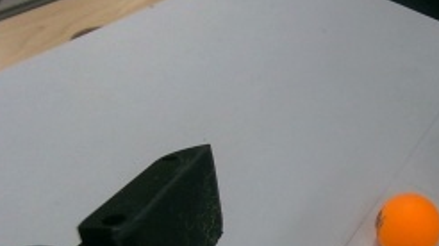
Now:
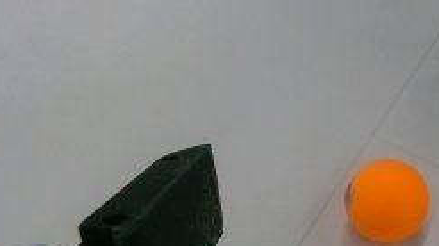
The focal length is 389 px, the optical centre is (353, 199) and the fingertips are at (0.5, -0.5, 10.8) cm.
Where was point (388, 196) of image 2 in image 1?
[410, 221]
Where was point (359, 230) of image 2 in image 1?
out of view
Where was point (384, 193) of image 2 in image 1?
[408, 219]
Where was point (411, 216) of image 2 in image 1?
[427, 238]
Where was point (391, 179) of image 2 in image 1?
[413, 208]
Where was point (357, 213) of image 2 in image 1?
[385, 233]
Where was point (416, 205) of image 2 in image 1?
[432, 230]
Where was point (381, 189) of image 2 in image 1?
[404, 215]
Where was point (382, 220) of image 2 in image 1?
[405, 239]
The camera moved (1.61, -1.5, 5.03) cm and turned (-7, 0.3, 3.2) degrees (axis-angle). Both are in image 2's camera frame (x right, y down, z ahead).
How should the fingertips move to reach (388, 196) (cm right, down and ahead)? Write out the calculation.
In image 1: (410, 221)
Lens distortion: small
Without the rotation = (410, 221) rotated by (7, -0.3, -3.2) degrees = (408, 170)
Shift in y = 170 - 196 = -26 px
Pixels from centre = 170 - 199 = -29 px
Depth = (focal length * move down - pixels from centre * move ahead) / shift = (389 * (-1.5) - (-29) * 5.03) / (-26) = (-583.5 - (-145.87)) / (-26) = -437.63 / (-26) = 16.8 cm
Right of the camera = (x - centre x) * depth / focal length = (388 - 353) * 16.8 / 389 = 1.5 cm
Down from the camera = (y - centre y) * depth / focal length = (196 - 199) * 16.8 / 389 = -0.1 cm
From the fingertips = (right, down, depth) - fingertips = (1.5, -0.1, 16.8) - (0.5, -0.5, 10.8) = (1.0, 0.4, 6.0) cm
If I closed now, would that point be between the fingertips? no
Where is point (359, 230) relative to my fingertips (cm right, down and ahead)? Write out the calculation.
In image 1: out of view, so can't triangulate
Depth ≈ 18.3 cm
Right of the camera = (x - centre x) * depth / focal length = (359 - 353) * 18.3 / 389 = 0.3 cm
Down from the camera = (y - centre y) * depth / focal length = (230 - 199) * 18.3 / 389 = 1.5 cm
From the fingertips = (right, down, depth) - fingertips = (0.3, 1.5, 18.3) - (0.5, -0.5, 10.8) = (-0.2, 2.0, 7.5) cm
If I closed now, would that point be between the fingertips? no
